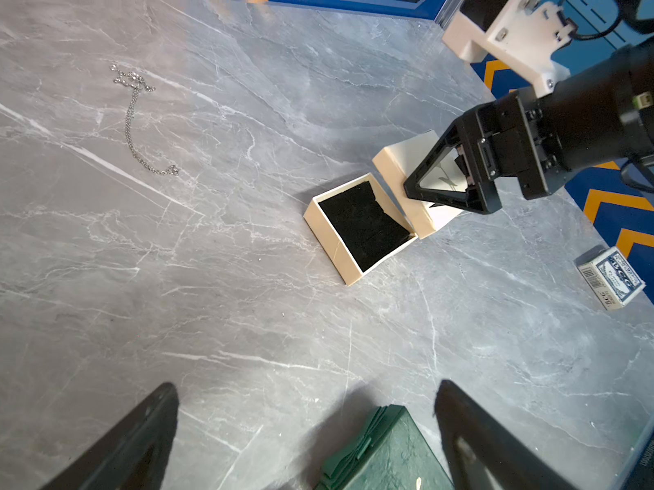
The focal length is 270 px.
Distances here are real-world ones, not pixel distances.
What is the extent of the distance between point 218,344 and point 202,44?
1.138 ft

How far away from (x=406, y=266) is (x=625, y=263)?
15.36 inches

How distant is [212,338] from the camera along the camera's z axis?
0.21 meters

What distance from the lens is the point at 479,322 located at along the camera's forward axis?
32.7cm

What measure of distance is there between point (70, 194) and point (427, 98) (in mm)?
510

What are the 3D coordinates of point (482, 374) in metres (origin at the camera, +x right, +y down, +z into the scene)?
(0.161, 0.126, 0.300)

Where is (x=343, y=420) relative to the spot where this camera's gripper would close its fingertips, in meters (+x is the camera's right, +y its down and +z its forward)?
(0.019, 0.087, 0.134)

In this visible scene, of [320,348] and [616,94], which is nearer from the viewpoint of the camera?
[616,94]

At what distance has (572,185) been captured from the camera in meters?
0.58

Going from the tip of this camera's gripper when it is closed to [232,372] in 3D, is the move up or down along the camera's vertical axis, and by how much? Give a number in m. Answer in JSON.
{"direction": "down", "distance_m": 0.044}

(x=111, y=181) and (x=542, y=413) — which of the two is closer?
(x=111, y=181)

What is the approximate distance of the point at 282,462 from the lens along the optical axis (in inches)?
7.98

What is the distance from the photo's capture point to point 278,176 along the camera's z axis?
0.30 meters

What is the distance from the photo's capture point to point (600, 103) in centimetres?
16.8

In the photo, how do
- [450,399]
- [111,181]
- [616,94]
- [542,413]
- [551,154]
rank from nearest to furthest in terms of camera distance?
[450,399] < [616,94] < [551,154] < [111,181] < [542,413]

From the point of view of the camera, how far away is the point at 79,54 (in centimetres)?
26.7

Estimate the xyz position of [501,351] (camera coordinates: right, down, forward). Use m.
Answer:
(0.192, 0.111, 0.321)

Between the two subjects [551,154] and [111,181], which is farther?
[111,181]

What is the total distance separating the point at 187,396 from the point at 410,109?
46.4 centimetres

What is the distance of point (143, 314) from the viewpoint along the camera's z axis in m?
0.20

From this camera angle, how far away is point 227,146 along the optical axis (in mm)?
291

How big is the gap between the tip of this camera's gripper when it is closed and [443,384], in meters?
0.05

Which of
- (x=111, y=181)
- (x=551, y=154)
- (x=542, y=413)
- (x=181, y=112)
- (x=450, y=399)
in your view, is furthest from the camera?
(x=542, y=413)

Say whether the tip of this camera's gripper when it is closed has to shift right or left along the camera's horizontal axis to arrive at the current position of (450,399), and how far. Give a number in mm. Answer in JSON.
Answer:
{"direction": "right", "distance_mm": 46}

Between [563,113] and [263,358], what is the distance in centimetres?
26.3

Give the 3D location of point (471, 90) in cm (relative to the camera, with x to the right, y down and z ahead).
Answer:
(28.0, -28.4, 55.3)

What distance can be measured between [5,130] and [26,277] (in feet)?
0.43
